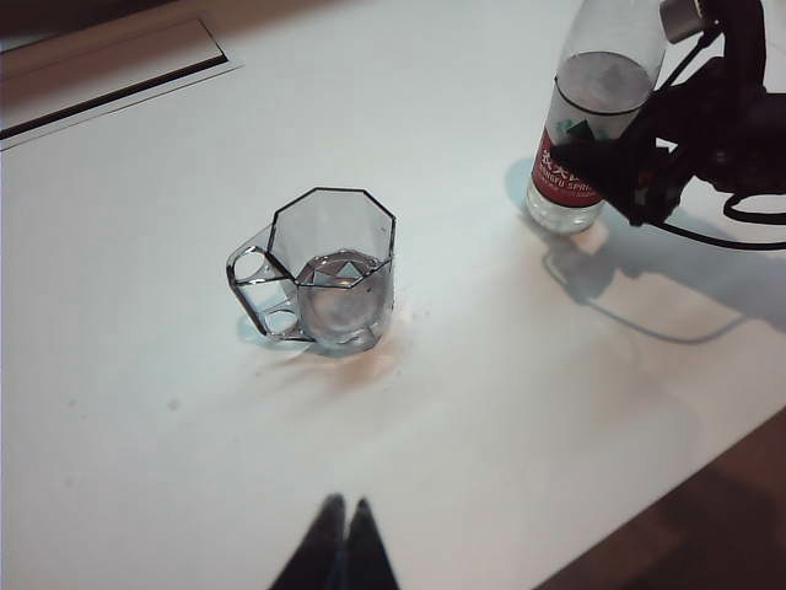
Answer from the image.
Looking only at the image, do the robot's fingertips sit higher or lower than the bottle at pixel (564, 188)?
Lower
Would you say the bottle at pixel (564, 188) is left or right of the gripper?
Right
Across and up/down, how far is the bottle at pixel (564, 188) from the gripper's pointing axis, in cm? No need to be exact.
Right 13 centimeters and down 6 centimeters
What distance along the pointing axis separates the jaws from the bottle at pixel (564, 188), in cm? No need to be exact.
Approximately 35 centimeters
